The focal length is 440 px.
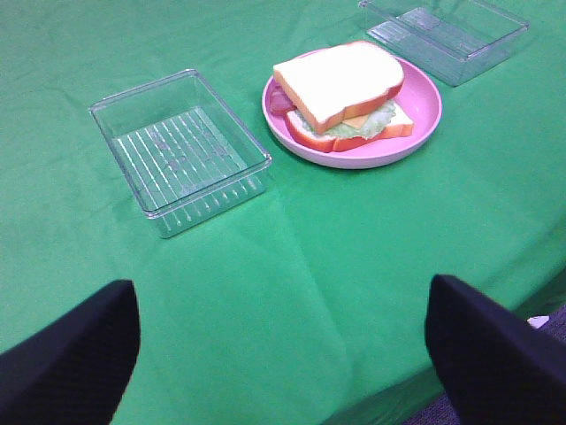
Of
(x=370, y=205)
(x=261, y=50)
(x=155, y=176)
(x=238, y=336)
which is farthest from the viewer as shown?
(x=261, y=50)

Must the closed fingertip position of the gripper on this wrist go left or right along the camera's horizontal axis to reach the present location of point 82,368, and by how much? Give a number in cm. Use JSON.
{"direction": "left", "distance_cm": 4.0}

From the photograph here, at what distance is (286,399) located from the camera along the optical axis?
1.099ft

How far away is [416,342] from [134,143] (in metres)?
0.375

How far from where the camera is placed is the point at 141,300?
39.1 centimetres

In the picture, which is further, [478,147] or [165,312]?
[478,147]

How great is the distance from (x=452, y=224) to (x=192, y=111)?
338 millimetres

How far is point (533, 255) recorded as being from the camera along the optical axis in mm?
416

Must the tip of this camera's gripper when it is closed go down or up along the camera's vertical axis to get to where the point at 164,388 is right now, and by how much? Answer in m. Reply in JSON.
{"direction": "down", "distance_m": 0.120}

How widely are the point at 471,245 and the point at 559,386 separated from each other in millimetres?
379

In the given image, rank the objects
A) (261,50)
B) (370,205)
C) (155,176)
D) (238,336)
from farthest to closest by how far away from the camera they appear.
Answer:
1. (261,50)
2. (155,176)
3. (370,205)
4. (238,336)

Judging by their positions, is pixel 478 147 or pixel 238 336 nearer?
pixel 238 336

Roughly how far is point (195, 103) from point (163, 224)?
20.4 centimetres

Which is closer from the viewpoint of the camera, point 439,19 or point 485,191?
point 485,191

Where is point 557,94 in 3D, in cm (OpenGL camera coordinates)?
(35.3, 12.6, -56.3)

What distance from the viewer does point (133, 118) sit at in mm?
532

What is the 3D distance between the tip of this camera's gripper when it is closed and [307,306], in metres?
0.272

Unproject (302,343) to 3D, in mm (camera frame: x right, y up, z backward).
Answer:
(17, -124, -363)

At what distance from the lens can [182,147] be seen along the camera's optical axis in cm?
51.7

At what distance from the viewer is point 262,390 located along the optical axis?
340 millimetres

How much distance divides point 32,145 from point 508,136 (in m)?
0.564

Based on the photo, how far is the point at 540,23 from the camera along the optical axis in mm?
675

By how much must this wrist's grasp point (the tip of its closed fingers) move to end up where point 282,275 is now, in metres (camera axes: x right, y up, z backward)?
(0.001, -0.045, -0.282)

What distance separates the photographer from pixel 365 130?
0.492 m

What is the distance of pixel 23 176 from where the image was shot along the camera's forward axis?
19.44 inches

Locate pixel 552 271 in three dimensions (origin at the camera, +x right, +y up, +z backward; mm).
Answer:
(254, -73, -413)

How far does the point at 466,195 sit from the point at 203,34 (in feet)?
1.509
